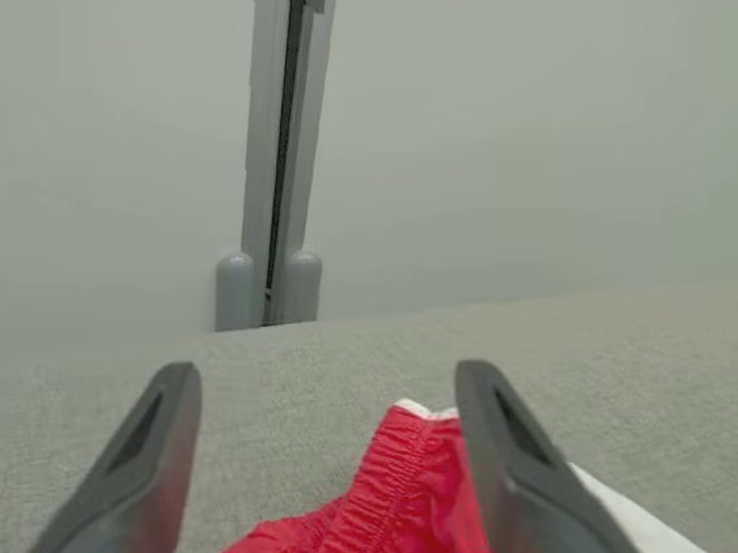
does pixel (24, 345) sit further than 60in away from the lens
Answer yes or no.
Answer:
No
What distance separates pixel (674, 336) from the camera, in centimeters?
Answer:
About 39.3cm
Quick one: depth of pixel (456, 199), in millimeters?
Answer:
About 720mm
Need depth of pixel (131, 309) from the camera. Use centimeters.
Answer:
About 63.8cm
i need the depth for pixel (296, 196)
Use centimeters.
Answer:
About 64.9cm
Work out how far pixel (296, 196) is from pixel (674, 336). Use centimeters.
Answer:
About 38.0cm
